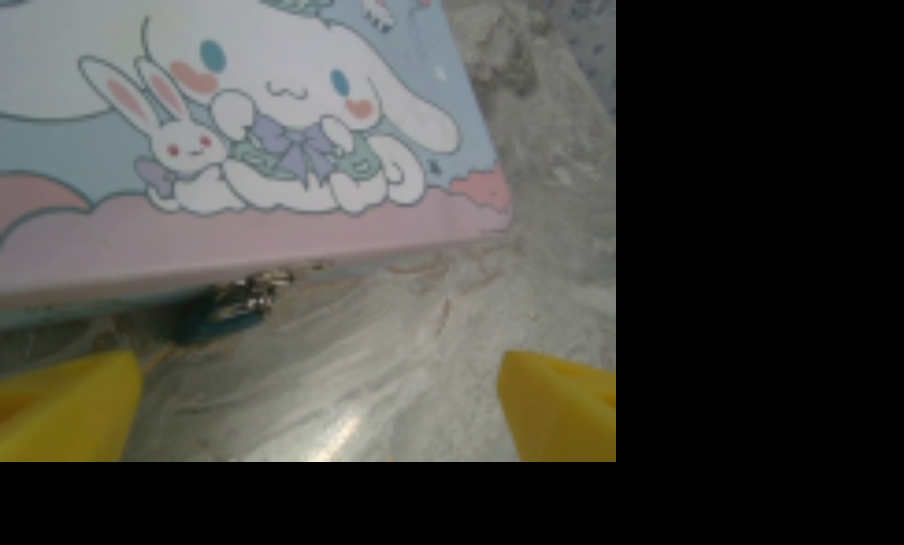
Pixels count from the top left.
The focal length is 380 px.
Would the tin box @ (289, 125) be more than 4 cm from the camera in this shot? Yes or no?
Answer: yes
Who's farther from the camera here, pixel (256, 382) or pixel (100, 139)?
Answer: pixel (256, 382)
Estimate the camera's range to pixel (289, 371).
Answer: 14.6 cm
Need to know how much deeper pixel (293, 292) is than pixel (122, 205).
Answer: 9.6 cm
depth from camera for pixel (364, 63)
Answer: 10.9 cm
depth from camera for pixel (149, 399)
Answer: 11.8 cm
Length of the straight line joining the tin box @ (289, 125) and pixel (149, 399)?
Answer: 9.5 cm
